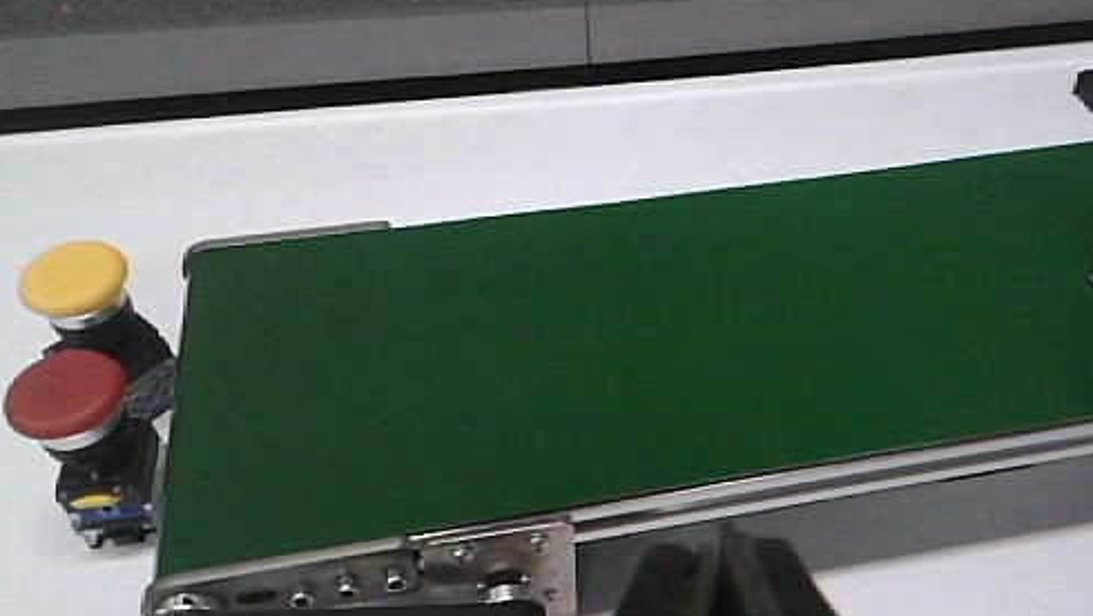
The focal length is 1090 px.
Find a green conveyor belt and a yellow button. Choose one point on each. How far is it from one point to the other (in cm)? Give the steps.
Green conveyor belt: pixel (543, 362), depth ≈ 40.4 cm
Yellow button: pixel (76, 277), depth ≈ 41.7 cm
Offset in the image plane ≈ 18.0 cm
Depth offset = 41.7 - 40.4 = 1.3 cm
Total distance = √(offset in the image plane² + depth offset²) = √(18.0² + 1.3²) = 18.0 cm
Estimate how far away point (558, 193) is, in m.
0.570
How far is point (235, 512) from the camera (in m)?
0.355
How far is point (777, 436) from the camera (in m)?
0.384
